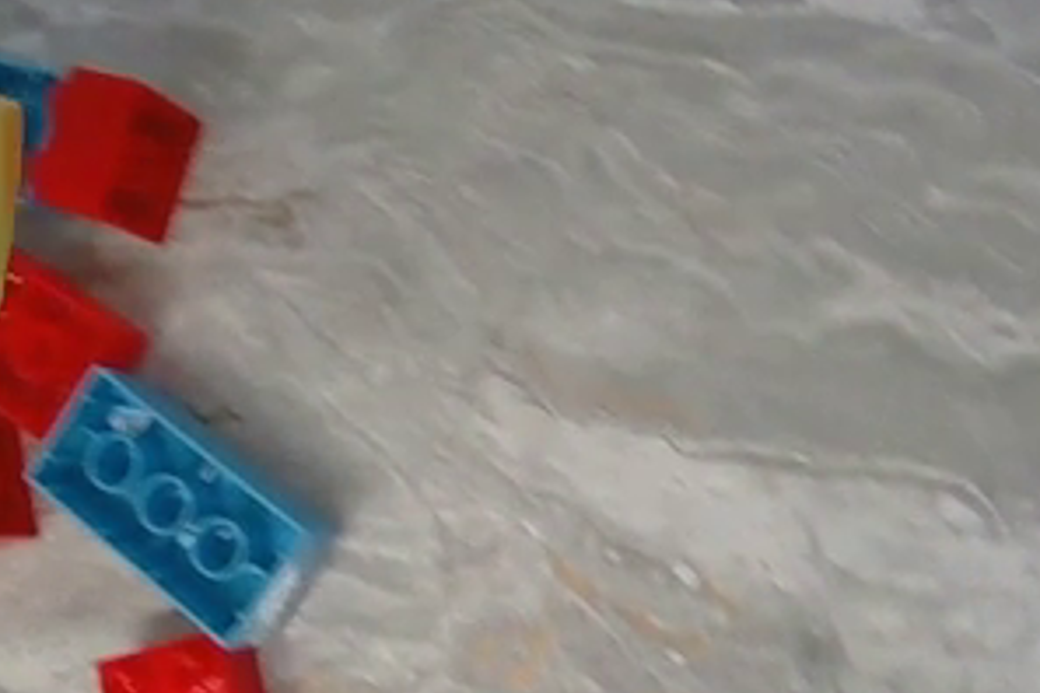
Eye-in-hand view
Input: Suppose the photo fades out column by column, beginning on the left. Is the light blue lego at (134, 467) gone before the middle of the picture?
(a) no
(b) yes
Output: (b) yes
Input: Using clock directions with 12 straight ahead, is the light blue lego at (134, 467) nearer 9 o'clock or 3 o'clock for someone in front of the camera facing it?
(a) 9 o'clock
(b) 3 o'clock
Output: (b) 3 o'clock
